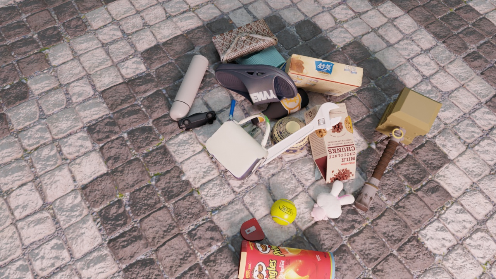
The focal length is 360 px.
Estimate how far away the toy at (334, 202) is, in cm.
93.2
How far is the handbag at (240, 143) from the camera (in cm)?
95.8
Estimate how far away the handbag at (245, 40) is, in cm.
110.7
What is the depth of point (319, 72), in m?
1.00
